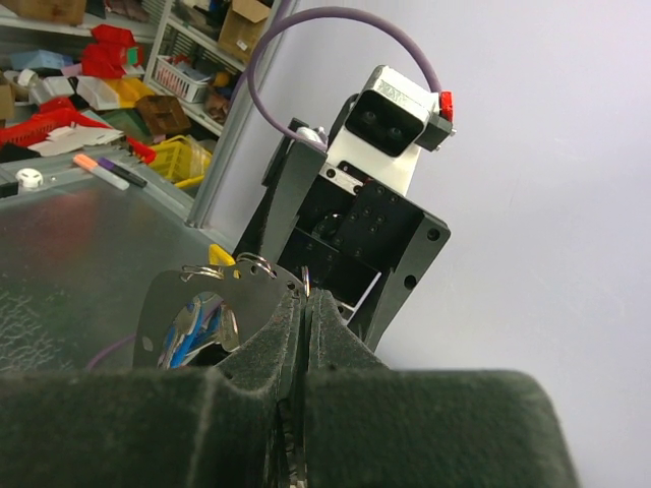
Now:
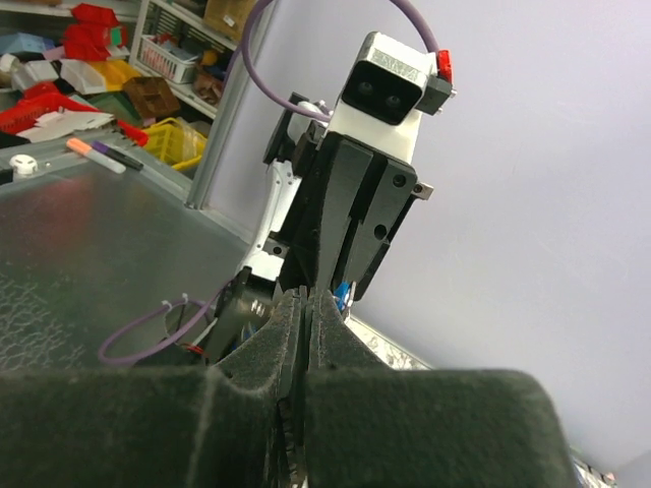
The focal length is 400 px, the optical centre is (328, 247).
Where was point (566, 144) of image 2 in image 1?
[562, 179]
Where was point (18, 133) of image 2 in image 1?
[29, 146]
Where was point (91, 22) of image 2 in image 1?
[109, 42]
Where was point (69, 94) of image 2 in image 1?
[83, 109]
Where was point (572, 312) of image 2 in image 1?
[567, 347]
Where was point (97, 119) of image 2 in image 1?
[106, 135]
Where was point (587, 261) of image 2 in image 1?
[583, 296]
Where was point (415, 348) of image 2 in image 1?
hidden
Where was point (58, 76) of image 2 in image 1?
[74, 92]
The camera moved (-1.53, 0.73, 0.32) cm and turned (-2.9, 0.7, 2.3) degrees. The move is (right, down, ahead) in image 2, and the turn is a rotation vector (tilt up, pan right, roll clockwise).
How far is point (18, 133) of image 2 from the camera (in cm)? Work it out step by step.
Match in image 1: (29, 146)
Lens distortion: small
With the camera's turn undone = (29, 146) rotated by (2.9, -0.7, -2.3) degrees = (13, 136)
Disparity in x = 13 - 18 = -5 px, too small to triangulate
Estimated depth ~ 108.1 cm
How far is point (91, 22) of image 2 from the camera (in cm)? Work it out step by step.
Match in image 1: (109, 42)
Lens distortion: small
With the camera's turn undone = (109, 42) rotated by (2.9, -0.7, -2.3) degrees = (88, 24)
Disparity in x = 88 - 91 = -3 px, too small to triangulate
Estimated depth ~ 189.7 cm
